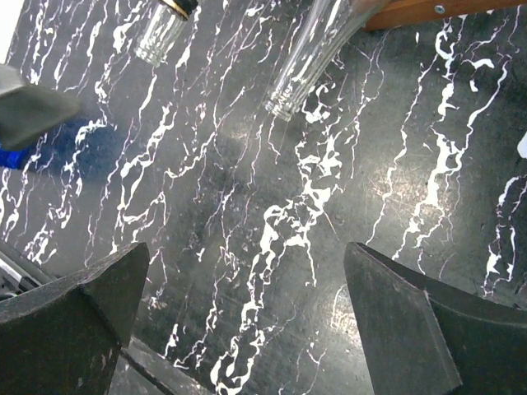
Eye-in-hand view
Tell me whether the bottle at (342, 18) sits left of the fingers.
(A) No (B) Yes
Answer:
(A) No
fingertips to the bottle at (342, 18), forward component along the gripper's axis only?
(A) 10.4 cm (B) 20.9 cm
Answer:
(B) 20.9 cm
